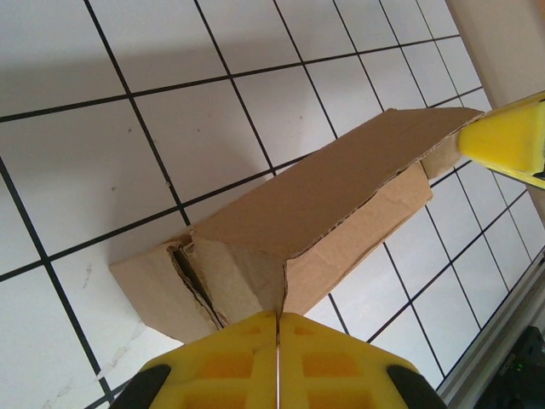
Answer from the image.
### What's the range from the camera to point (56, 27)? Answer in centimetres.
The depth is 25.7 cm.

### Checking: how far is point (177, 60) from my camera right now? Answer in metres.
It's 0.303 m away.

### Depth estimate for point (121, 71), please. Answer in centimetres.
I'd say 27.5 cm.

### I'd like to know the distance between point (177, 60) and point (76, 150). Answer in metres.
Roughly 0.122 m.

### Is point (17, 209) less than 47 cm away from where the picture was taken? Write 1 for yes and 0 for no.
1

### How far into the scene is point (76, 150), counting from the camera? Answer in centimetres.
I'd say 24.6 cm.

